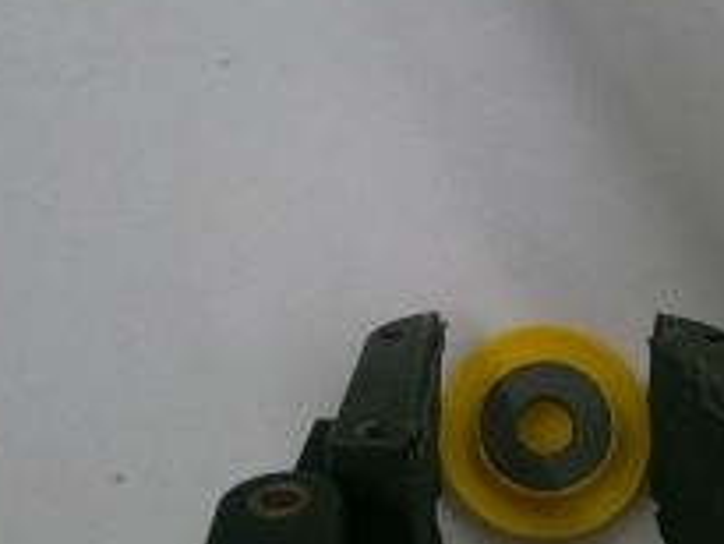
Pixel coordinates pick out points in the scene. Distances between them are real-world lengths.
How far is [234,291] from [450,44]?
0.189ft

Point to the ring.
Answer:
(552, 425)

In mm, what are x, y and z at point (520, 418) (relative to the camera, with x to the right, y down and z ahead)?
(23, 21, 108)

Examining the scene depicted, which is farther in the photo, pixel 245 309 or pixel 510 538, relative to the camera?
pixel 245 309

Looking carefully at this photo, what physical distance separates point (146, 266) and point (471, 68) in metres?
0.064

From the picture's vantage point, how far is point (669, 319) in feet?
0.335

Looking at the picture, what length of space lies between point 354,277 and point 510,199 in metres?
0.028

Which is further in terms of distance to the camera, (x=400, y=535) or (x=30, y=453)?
(x=30, y=453)

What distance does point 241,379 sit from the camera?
11.9 cm

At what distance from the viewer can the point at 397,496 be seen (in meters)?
0.069

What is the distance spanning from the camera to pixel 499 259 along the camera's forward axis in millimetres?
120

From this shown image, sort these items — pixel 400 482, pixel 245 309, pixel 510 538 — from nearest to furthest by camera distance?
1. pixel 400 482
2. pixel 510 538
3. pixel 245 309

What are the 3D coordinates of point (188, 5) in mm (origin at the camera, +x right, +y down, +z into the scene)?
(-31, -49, 149)

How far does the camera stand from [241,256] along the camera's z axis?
0.127 meters

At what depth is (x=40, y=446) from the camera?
120 mm

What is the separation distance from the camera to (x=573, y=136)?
0.417ft

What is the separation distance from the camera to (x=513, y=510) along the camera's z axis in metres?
0.102

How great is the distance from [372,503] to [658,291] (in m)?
0.065
